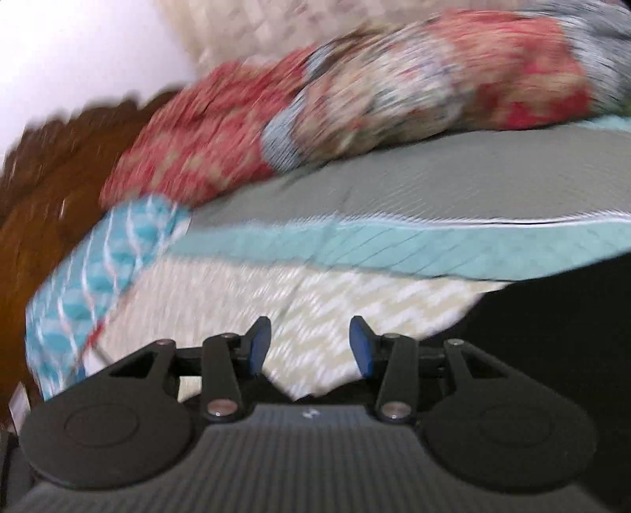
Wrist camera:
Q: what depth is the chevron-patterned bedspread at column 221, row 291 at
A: 39.1 cm.
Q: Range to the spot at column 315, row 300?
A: 30.0 cm.
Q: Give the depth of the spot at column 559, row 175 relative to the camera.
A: 24.7 cm.
